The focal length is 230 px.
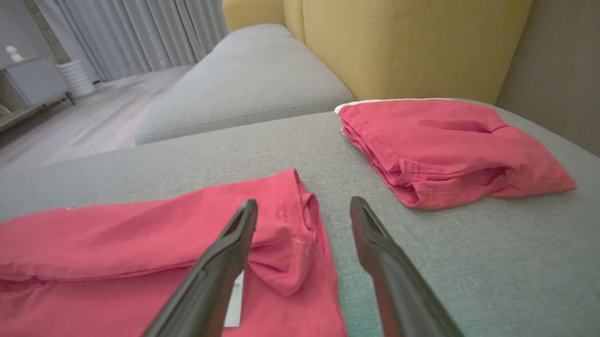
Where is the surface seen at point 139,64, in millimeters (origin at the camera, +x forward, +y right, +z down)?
(3006, -2145, -1634)

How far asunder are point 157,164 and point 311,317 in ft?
0.863

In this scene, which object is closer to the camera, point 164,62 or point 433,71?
point 433,71

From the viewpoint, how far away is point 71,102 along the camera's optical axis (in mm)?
2338

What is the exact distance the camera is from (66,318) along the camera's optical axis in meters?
0.136

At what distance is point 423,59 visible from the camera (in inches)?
17.17

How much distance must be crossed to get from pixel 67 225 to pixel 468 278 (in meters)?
0.311

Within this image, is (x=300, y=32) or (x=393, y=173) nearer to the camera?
(x=393, y=173)

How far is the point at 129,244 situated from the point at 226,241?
0.131 meters

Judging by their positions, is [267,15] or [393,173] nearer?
[393,173]

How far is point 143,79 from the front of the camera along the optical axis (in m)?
2.747

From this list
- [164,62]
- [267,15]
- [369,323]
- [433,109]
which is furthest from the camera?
[164,62]

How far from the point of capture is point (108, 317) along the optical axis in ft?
0.441

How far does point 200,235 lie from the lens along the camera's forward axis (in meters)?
0.161

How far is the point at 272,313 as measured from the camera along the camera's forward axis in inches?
5.16

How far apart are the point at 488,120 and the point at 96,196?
0.427 metres

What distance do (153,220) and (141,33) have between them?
3.788 m

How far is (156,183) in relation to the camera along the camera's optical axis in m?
0.250

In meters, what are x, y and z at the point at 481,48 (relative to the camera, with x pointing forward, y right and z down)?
(0.433, 0.352, -0.270)

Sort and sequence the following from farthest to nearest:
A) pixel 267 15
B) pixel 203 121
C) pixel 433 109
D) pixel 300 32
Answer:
pixel 267 15, pixel 300 32, pixel 203 121, pixel 433 109

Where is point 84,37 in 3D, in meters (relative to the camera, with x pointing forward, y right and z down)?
(2.723, -2.700, -1.876)

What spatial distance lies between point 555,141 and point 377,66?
32.6cm

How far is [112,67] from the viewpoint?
116.93 inches
